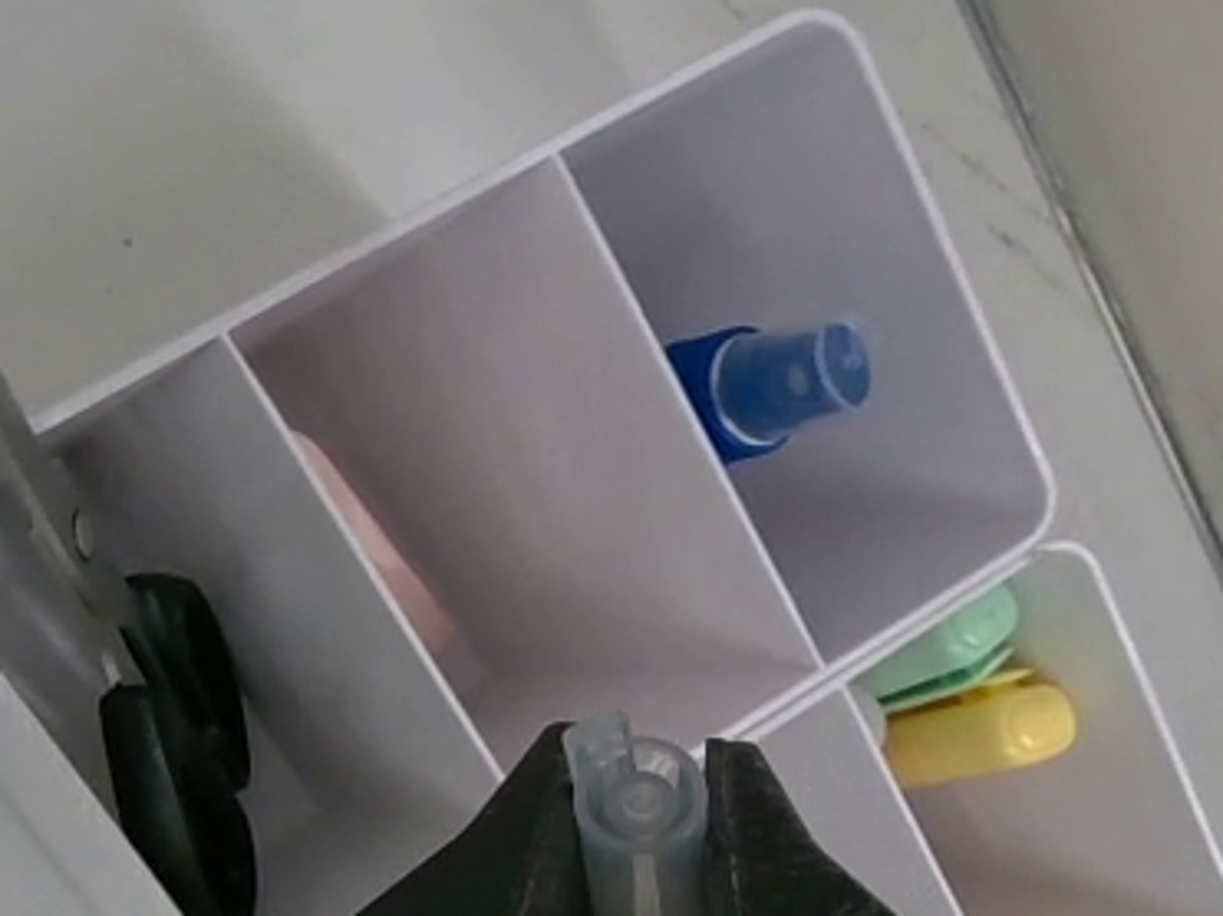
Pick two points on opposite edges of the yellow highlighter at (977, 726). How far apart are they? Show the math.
True size ≈ 1.6 cm
Edges: (966, 692), (993, 774)
Apparent size = √((993 - 966)² + (774 - 692)²) = 86 px
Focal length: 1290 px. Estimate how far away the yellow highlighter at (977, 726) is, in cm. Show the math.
Distance from the camera = focal length × true size / apparent size = 1290 × 1.6 / 86 = 24.0 cm
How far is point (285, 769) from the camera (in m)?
0.27
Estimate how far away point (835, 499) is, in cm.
25.2
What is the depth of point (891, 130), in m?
0.21
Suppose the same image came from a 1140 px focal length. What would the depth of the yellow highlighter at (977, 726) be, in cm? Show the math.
Distance from the camera = focal length × true size / apparent size = 1140 × 1.6 / 86 = 21.2 cm
